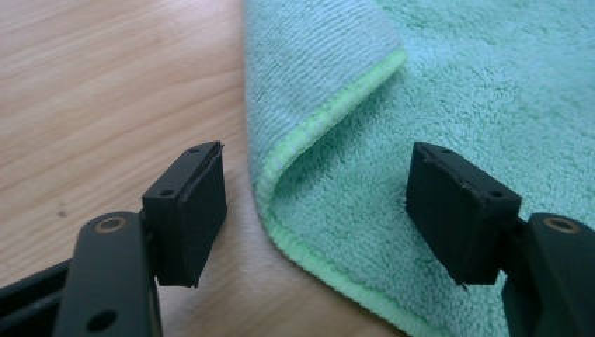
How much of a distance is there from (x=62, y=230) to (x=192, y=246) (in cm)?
6.2

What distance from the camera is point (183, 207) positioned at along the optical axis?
6.6cm

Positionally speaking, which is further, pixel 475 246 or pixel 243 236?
pixel 243 236

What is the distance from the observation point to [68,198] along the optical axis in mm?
106

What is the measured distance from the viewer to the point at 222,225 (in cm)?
10.3

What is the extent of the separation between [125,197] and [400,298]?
0.10m

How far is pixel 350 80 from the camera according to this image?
9.0cm

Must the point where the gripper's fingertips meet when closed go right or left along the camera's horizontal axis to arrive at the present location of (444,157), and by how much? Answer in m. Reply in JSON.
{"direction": "right", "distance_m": 0.030}

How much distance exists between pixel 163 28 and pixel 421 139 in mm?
121

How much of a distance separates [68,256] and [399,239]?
10.6 centimetres

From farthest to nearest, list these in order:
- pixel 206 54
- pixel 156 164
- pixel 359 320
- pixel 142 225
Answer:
pixel 206 54
pixel 156 164
pixel 359 320
pixel 142 225

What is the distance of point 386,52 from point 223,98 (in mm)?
64

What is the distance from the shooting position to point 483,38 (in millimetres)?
129

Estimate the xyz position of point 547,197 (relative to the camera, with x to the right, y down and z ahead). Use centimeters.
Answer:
(8.2, 0.9, 9.9)

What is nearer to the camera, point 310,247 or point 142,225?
point 142,225

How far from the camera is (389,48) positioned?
0.10 metres

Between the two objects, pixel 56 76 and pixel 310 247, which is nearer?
pixel 310 247

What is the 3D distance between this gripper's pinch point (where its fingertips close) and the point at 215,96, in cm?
5.5

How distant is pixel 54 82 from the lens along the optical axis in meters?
0.12

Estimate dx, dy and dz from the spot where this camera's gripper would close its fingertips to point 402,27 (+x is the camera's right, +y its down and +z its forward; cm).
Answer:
(3.4, -6.2, 1.6)

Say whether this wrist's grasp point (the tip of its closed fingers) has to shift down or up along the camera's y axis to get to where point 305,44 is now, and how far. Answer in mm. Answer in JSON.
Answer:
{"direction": "up", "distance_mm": 41}

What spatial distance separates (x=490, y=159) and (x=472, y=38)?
58 millimetres

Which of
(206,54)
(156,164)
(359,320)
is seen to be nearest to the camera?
(359,320)

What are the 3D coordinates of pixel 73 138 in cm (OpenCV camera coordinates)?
(-8.5, -1.2, 11.5)

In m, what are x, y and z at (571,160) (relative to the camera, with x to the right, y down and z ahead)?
(0.095, -0.003, 0.104)

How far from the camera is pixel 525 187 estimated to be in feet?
0.33

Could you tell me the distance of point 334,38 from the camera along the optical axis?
0.10m
